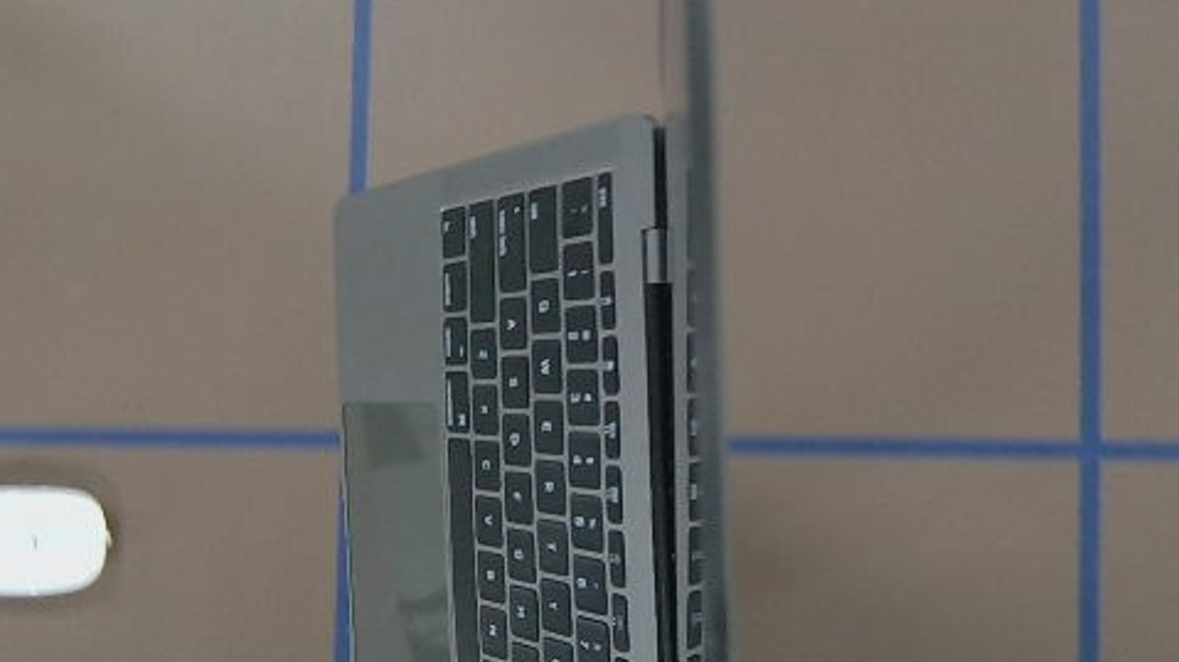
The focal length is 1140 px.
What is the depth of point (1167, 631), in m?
0.57
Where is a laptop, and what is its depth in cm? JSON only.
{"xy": [518, 552], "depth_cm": 30.5}
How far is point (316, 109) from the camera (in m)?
0.66
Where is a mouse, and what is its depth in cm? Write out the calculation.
Location: (15, 542)
Opposite edges: (15, 486), (15, 599)
Size in pixels = 599 − 486 = 113 px
Real size ≈ 6.5 cm
Distance = focal length × real size / size in pixels = 1140 × 6.5 / 113 = 65.6 cm
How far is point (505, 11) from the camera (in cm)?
64.2
